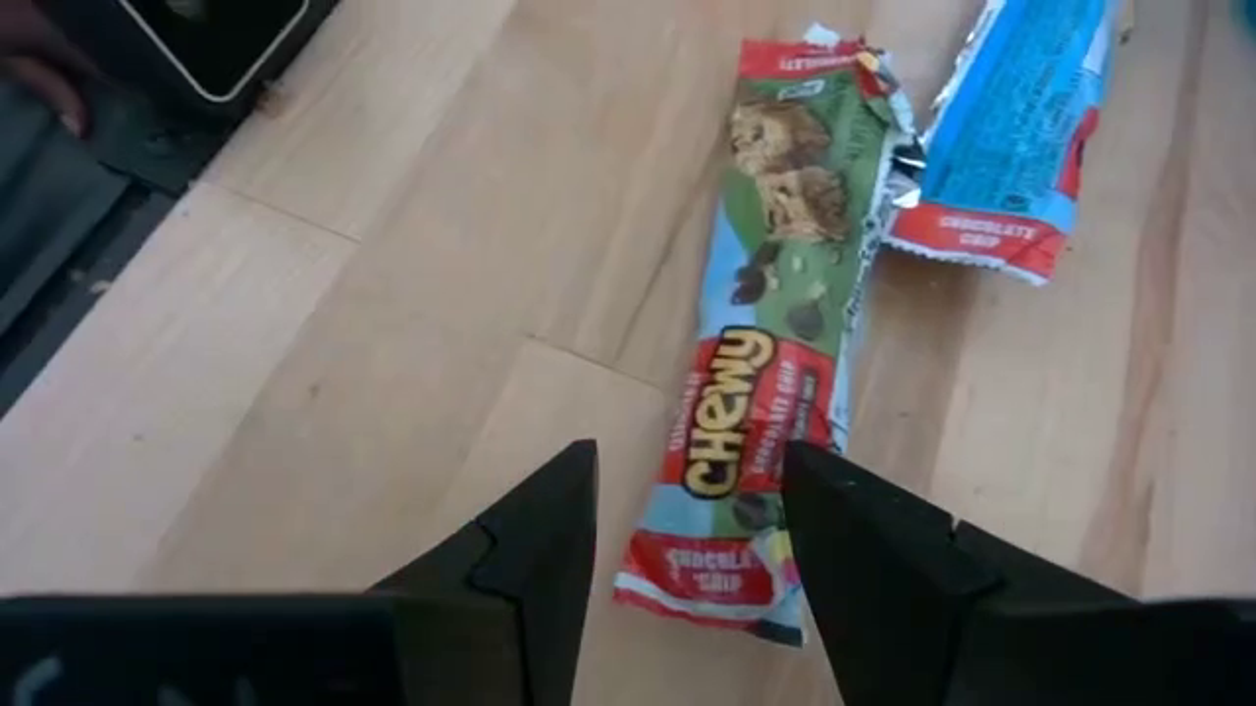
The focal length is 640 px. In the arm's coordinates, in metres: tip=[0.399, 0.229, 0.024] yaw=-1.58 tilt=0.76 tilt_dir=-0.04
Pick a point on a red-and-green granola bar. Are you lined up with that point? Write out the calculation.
Red-and-green granola bar: pixel (772, 363)
Where the gripper would land, going straight down: (691, 469)
Gap right in the picture: about 0.015 m
Gap up in the picture: about 0.018 m
Picture right, in the arm's axes = (cos(yaw), sin(yaw)) = (cos(-1.58), sin(-1.58)) = (-0.009, -1.000)
Picture up, in the arm's axes = (-sin(yaw), cos(yaw)) = (1.000, -0.009)
Move = gap right * picture right + gap up * picture up = 0.015 * (-0.009, -1.000) + 0.018 * (1.000, -0.009) = (0.018, -0.015) m
Target = tip + move = (0.399, 0.229) + (0.018, -0.015) = (0.417, 0.214) m
Distance to move = sqrt(0.018^2 + (-0.015)^2) = 0.023 m
Lined up (within 0.02 m)? 0.023 >= 0.02, so no
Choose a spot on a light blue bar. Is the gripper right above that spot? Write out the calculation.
Light blue bar: pixel (1021, 118)
Where the gripper would land, going straight down: (691, 469)
Gap right in the picture: about 0.072 m
Gap up in the picture: about 0.074 m
Picture right, in the arm's axes = (cos(yaw), sin(yaw)) = (cos(-1.58), sin(-1.58)) = (-0.009, -1.000)
Picture up, in the arm's axes = (-sin(yaw), cos(yaw)) = (1.000, -0.009)
Move = gap right * picture right + gap up * picture up = 0.072 * (-0.009, -1.000) + 0.074 * (1.000, -0.009) = (0.073, -0.073) m
Target = tip + move = (0.399, 0.229) + (0.073, -0.073) = (0.472, 0.156) m
Distance to move = sqrt(0.073^2 + (-0.073)^2) = 0.103 m
Lined up (within 0.02 m)? 0.103 >= 0.02, so no
